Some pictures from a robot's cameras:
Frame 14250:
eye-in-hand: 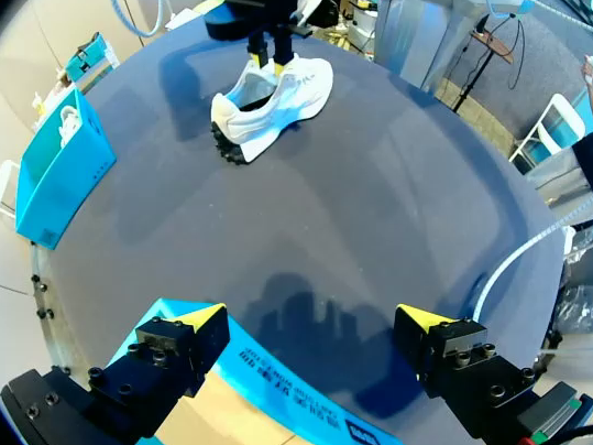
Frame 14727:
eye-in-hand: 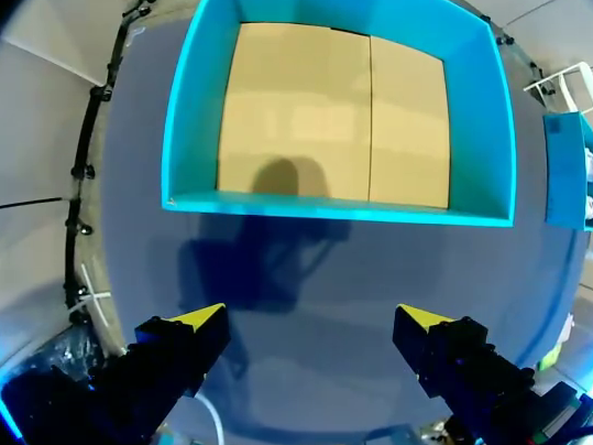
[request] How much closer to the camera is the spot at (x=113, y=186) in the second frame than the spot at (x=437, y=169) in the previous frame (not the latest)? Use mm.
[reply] 77 millimeters.
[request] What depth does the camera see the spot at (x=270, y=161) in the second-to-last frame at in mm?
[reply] 384 millimeters.
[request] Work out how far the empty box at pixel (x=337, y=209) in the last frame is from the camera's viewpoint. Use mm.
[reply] 179 millimeters.
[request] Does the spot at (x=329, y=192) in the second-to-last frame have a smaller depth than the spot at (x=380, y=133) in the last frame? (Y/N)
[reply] N.
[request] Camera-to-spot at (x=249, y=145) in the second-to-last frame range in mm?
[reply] 363 millimeters.
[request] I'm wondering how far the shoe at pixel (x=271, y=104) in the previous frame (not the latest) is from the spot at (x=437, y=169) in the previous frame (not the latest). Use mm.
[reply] 322 millimeters.
